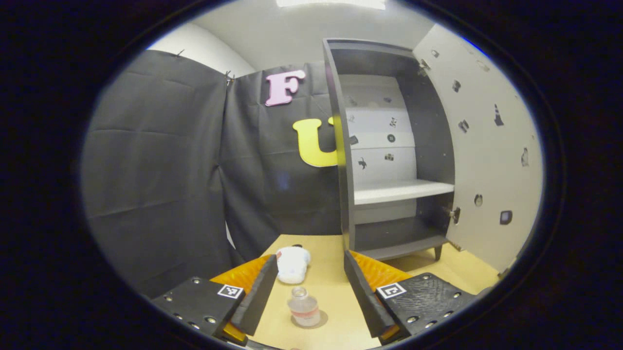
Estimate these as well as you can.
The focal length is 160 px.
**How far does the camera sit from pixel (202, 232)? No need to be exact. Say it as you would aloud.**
Six hundred seventy-three millimetres.

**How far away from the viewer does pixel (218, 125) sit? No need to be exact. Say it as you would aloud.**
Eight hundred seventy-five millimetres.

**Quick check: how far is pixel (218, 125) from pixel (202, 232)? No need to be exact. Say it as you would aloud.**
Seven hundred eighty-nine millimetres.

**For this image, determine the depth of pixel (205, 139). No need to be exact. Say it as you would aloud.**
Seven hundred eighty-three millimetres.

